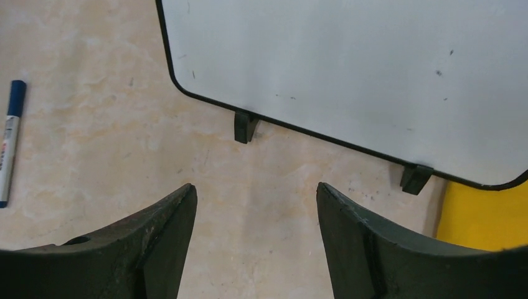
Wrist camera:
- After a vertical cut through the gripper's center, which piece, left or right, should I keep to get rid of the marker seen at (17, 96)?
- right
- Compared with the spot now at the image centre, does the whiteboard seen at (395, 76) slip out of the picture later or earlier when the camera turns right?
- later
